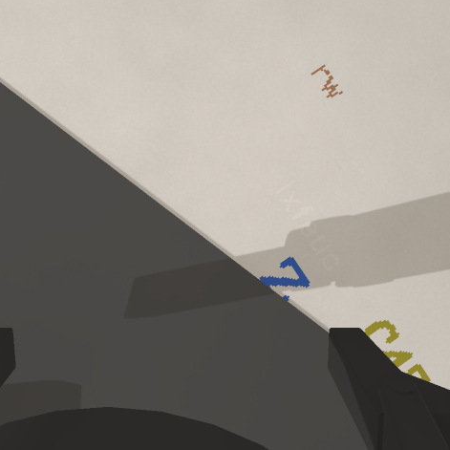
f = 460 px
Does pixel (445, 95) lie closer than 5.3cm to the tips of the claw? no
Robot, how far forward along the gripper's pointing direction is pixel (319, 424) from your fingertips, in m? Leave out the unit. 0.020
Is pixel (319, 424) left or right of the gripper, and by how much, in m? 0.045 to the right
